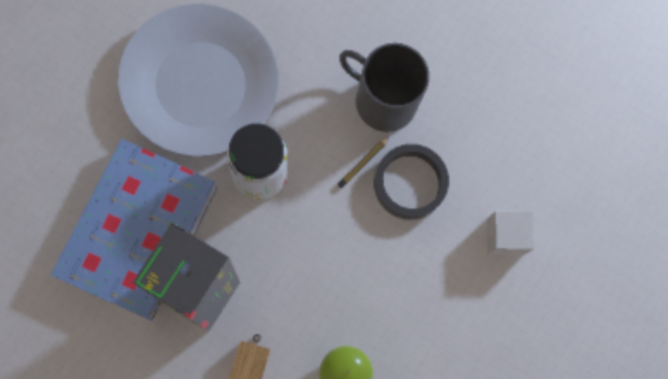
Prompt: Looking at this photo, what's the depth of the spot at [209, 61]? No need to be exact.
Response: 1110mm

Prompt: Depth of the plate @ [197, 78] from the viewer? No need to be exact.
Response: 1103mm

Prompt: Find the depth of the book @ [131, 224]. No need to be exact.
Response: 1024mm

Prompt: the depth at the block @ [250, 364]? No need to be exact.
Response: 993mm

